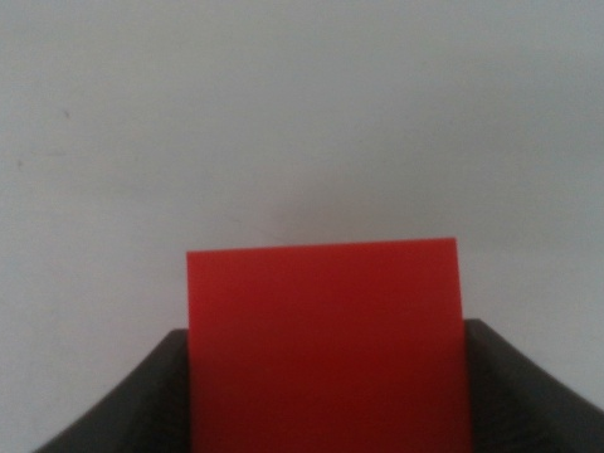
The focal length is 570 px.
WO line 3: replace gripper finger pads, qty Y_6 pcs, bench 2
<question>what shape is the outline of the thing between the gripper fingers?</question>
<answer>It looks square or rectangular, with straight edges and the bottom cut off by the frame.</answer>
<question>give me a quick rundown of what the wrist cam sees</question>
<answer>A plain red object sits at the bottom centre, between two dark, blurry gripper fingers. Behind it is a pale grey surface with little else on it.</answer>
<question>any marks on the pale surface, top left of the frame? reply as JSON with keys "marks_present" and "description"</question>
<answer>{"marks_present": true, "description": "a few small dark specks"}</answer>
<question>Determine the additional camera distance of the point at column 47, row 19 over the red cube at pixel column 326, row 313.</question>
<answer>About 67 millimeters.</answer>
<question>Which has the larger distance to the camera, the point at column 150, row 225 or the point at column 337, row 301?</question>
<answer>The point at column 150, row 225.</answer>
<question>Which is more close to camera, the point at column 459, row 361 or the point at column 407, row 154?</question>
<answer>The point at column 459, row 361.</answer>
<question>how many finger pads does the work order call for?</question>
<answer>The work order calls for Y_6 pcs.</answer>
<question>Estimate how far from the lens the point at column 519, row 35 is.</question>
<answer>About 183 millimeters.</answer>
